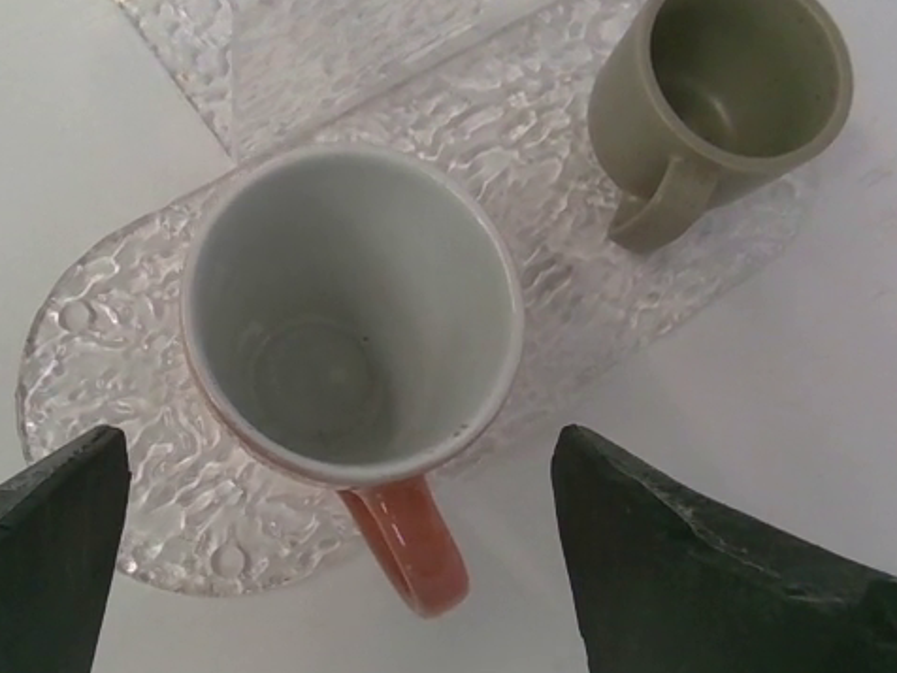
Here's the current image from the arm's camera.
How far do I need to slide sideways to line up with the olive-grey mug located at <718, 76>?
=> 4.8 inches right.
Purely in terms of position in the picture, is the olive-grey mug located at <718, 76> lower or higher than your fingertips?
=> Higher.
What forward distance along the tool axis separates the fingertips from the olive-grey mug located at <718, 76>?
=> Around 6.1 inches.
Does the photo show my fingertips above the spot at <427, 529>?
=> Yes.
